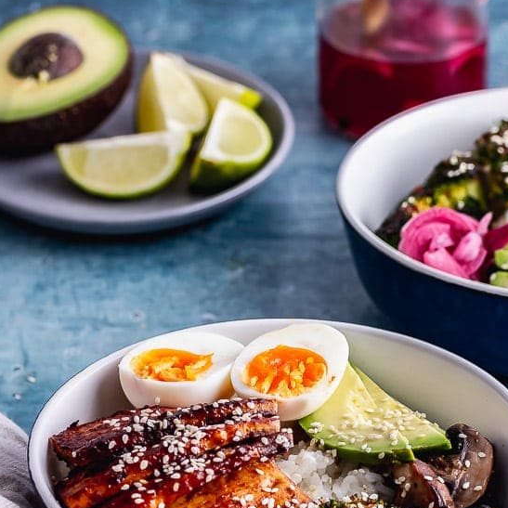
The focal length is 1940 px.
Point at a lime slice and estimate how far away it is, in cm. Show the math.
Pixel: (125, 162)
Edge pixels: (62, 169), (185, 155)
Size in pixels = sqrt((185 - 62)^2 + (169 - 155)^2) = 124 px
Physical size: about 5.8 cm
Distance from the camera = focal length * physical size / size in pixels = 1940 * 5.8 / 124 = 90.7 cm
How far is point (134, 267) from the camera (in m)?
0.882
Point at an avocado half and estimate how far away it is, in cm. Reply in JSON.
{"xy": [41, 80], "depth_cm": 92.1}
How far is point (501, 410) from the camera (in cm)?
70.9
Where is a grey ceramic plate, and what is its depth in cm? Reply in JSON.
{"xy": [113, 215], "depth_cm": 89.1}
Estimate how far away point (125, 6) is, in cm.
108.7
